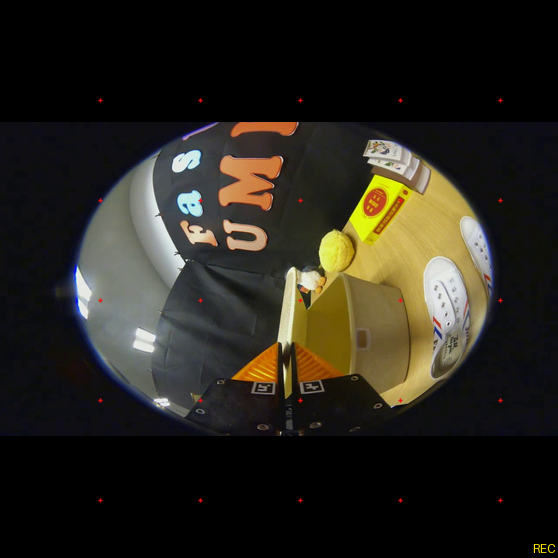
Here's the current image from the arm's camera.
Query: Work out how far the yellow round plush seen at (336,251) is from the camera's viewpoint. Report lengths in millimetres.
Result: 477
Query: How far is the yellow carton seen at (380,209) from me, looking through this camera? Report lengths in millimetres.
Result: 288
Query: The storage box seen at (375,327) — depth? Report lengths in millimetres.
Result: 179
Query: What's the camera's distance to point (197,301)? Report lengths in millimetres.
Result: 1094
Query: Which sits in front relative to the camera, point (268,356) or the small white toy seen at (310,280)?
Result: point (268,356)
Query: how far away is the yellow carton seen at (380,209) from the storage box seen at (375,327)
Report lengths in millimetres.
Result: 372
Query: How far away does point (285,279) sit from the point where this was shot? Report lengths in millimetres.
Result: 1338
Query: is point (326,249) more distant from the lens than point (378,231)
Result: Yes
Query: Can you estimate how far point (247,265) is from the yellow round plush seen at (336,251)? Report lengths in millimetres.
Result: 925
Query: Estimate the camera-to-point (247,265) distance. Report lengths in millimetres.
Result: 1245
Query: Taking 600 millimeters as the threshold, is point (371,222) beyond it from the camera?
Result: No
